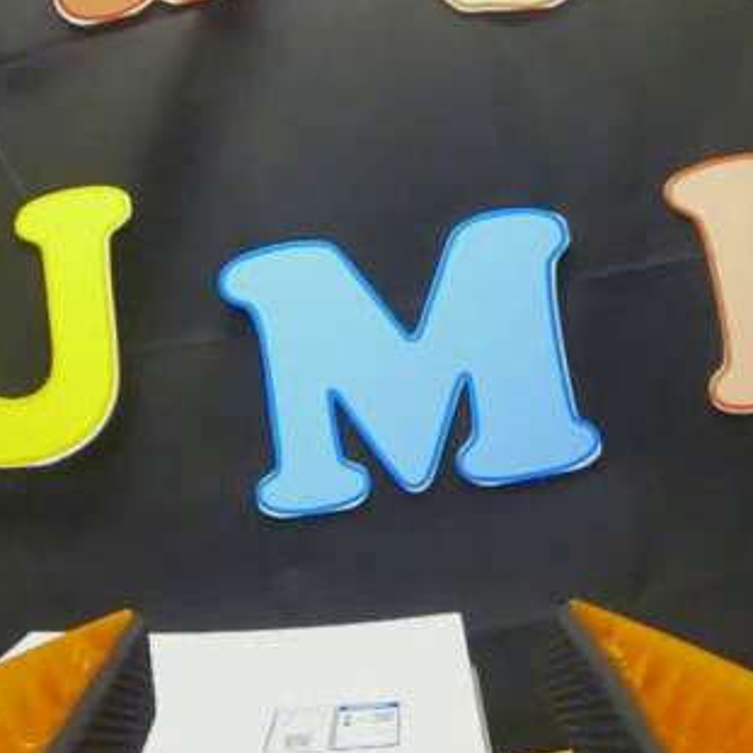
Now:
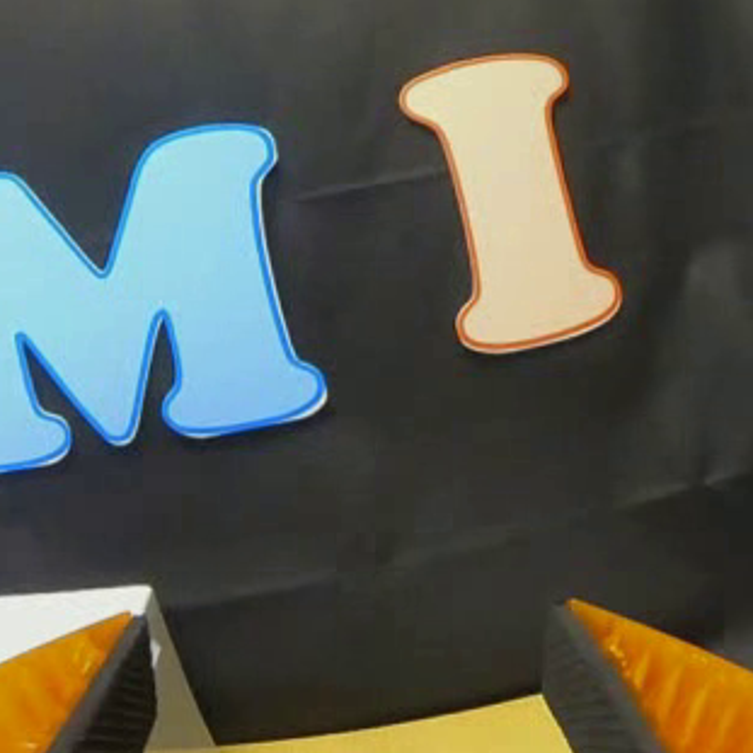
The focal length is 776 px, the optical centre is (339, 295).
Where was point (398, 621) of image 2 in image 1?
hidden
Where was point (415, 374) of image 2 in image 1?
[673, 431]
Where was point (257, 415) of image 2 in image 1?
[541, 466]
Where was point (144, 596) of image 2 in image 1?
[449, 626]
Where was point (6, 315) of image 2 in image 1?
[318, 373]
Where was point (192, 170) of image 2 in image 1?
[496, 249]
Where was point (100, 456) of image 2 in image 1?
[395, 501]
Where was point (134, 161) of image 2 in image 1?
[444, 238]
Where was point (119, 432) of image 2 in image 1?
[416, 480]
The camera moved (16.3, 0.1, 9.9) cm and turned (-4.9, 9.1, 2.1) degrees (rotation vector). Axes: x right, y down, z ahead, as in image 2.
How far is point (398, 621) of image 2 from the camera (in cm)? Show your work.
In image 1: hidden, so can't triangulate
Depth ≈ 67.2 cm
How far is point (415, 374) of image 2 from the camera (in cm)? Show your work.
In image 1: (673, 431)
Lens distortion: too large to triangulate
Depth ≈ 70.2 cm
